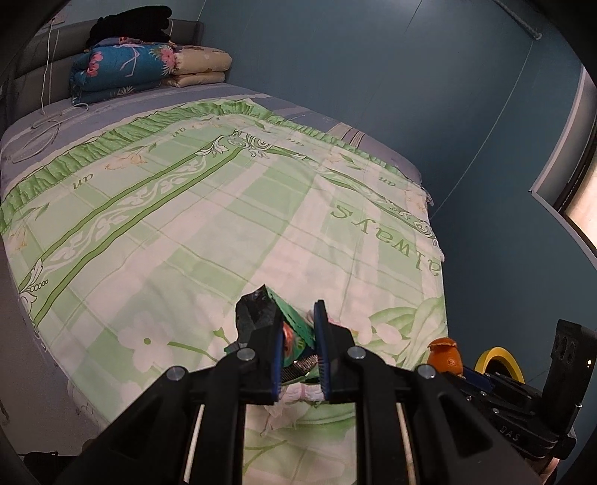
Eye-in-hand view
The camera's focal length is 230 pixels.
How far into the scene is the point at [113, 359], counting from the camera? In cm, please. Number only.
17.3
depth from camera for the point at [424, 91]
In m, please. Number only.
1.093
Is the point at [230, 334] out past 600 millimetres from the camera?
Nope
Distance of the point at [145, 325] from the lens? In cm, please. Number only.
22.0
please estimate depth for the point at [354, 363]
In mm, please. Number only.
73
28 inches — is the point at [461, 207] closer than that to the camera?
Nope
